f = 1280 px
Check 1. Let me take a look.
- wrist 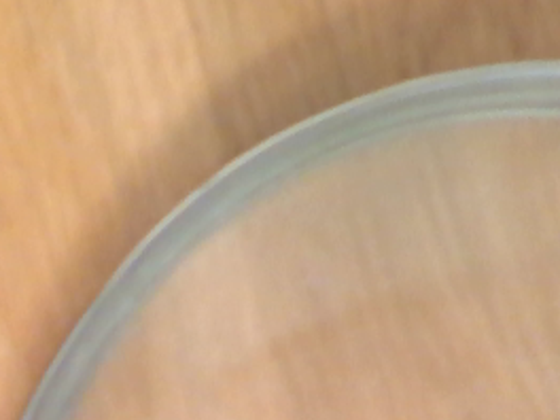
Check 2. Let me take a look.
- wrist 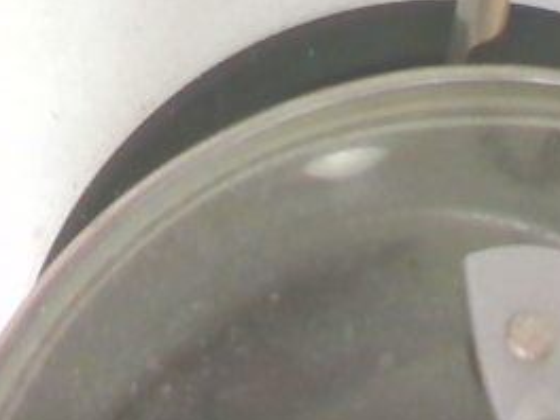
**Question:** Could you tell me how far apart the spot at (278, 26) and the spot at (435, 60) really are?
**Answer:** about 37 millimeters

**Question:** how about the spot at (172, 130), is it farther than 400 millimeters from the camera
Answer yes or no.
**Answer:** no

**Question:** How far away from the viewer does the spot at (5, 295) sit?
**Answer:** about 284 millimeters

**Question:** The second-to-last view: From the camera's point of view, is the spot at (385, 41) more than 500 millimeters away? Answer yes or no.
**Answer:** no

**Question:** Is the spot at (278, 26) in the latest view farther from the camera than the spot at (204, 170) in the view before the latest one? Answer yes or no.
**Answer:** yes

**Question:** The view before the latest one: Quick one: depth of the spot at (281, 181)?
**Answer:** about 192 millimeters

